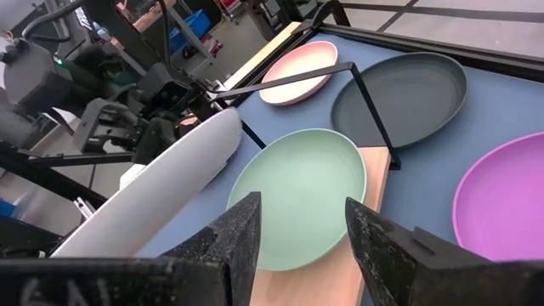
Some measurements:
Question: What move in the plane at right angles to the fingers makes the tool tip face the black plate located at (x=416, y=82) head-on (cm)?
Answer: 21.0 right / 1.2 up

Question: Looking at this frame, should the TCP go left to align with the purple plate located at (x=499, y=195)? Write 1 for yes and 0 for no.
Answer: 0

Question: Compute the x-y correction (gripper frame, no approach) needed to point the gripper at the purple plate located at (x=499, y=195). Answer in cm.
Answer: 21.4 right / 7.7 down

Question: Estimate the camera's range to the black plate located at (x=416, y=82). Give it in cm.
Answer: 42.0

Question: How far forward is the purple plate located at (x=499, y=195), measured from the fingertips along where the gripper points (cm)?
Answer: 14.4

